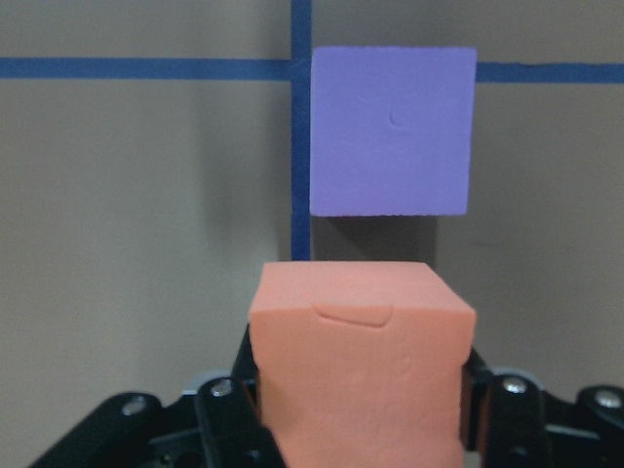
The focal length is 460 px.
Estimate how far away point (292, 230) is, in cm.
23.1
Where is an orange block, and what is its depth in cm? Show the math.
Position in the image: (361, 343)
Edge pixels: (257, 365), (461, 365)
Size in the image = 461 - 257 = 204 px
Physical size ≈ 5.6 cm
Distance from the camera = focal length × physical size / size in the image = 460 × 5.6 / 204 = 12.6 cm
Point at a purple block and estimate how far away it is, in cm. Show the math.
Position in the image: (393, 106)
Edge pixels: (392, 214), (394, 47)
Size in the image = √((394 - 392)² + (214 - 47)²) = 167 px
Physical size ≈ 5.9 cm
Distance from the camera = focal length × physical size / size in the image = 460 × 5.9 / 167 = 16.3 cm
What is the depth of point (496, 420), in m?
0.09
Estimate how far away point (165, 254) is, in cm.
23.3
